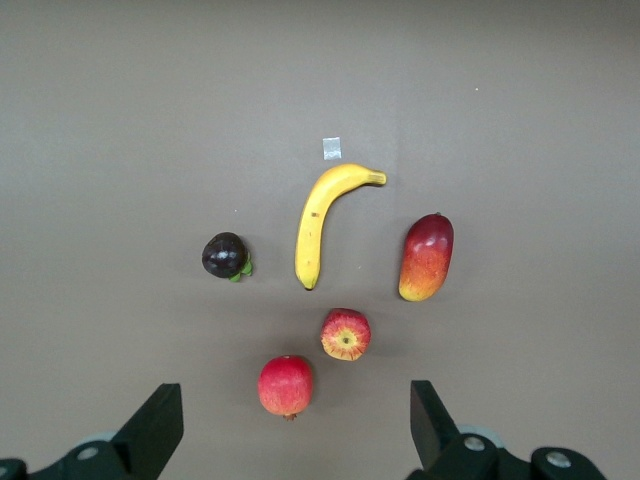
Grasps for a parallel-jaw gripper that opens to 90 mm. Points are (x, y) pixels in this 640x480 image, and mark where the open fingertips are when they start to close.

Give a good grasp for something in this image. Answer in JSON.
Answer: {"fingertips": [[395, 253], [454, 261]]}

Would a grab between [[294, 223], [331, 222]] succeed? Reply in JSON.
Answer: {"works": true}

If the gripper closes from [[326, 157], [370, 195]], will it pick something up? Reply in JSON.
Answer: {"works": false, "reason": "off_balance"}

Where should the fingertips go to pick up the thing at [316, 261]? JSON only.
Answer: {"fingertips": [[299, 201], [332, 224]]}

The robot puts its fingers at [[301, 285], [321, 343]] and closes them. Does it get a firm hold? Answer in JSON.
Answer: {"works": false, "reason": "finger_hits_object"}

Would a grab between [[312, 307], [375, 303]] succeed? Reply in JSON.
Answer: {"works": false, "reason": "slips"}

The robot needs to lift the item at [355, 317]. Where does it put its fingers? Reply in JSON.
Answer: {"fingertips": [[314, 333], [377, 329]]}

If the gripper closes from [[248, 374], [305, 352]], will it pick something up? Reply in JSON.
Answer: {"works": false, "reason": "slips"}

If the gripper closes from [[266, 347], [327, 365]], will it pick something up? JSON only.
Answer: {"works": false, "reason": "slips"}

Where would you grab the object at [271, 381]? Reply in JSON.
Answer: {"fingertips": [[255, 375], [317, 393]]}

